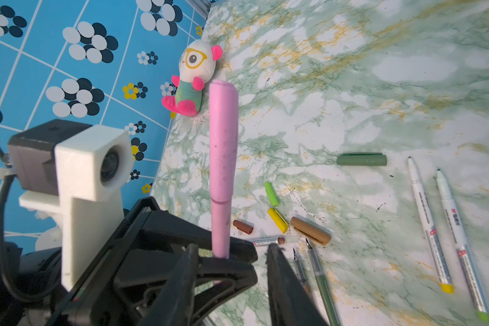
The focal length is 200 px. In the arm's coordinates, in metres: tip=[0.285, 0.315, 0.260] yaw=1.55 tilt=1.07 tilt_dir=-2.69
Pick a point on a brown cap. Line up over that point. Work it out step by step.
Brown cap: pixel (306, 229)
Spot straight below the gripper: (348, 242)
Offset right in the image ~ -0.050 m
Offset up in the image ~ 0.016 m
Image right, in the arm's axes = (cos(yaw), sin(yaw)) = (cos(1.55), sin(1.55)) = (0.021, 1.000)
Image up, in the arm's axes = (-sin(yaw), cos(yaw)) = (-1.000, 0.021)
Move = offset right * image right + offset up * image up = -0.050 * (0.021, 1.000) + 0.016 * (-1.000, 0.021) = (-0.017, -0.050) m
Target = tip + move = (0.285, 0.315) + (-0.017, -0.050) = (0.268, 0.265) m
Distance to move = sqrt((-0.017)**2 + (-0.050)**2) = 0.053 m
Lined up to begin with (within 0.02 m)? 0.053 >= 0.02, so no
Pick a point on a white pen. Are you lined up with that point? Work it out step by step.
White pen: pixel (427, 221)
Spot straight below the gripper: (348, 242)
Offset right in the image ~ 0.084 m
Offset up in the image ~ 0.019 m
Image right, in the arm's axes = (cos(yaw), sin(yaw)) = (cos(1.55), sin(1.55)) = (0.021, 1.000)
Image up, in the arm's axes = (-sin(yaw), cos(yaw)) = (-1.000, 0.021)
Move = offset right * image right + offset up * image up = 0.084 * (0.021, 1.000) + 0.019 * (-1.000, 0.021) = (-0.017, 0.084) m
Target = tip + move = (0.285, 0.315) + (-0.017, 0.084) = (0.268, 0.399) m
Distance to move = sqrt((-0.017)**2 + 0.084**2) = 0.086 m
Lined up (within 0.02 m)? 0.086 >= 0.02, so no
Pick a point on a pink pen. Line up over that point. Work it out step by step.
Pink pen: pixel (221, 88)
Spot straight below the gripper: (348, 242)
Offset right in the image ~ 0.023 m (measured parallel to the ground, though from here the point appears left of the landing spot)
Offset up in the image ~ 0.060 m
Image right, in the arm's axes = (cos(yaw), sin(yaw)) = (cos(1.55), sin(1.55)) = (0.021, 1.000)
Image up, in the arm's axes = (-sin(yaw), cos(yaw)) = (-1.000, 0.021)
Move = offset right * image right + offset up * image up = 0.023 * (0.021, 1.000) + 0.060 * (-1.000, 0.021) = (-0.060, 0.024) m
Target = tip + move = (0.285, 0.315) + (-0.060, 0.024) = (0.225, 0.339) m
Distance to move = sqrt((-0.060)**2 + 0.024**2) = 0.065 m
Lined up to begin with (within 0.02 m)? 0.065 >= 0.02, so no
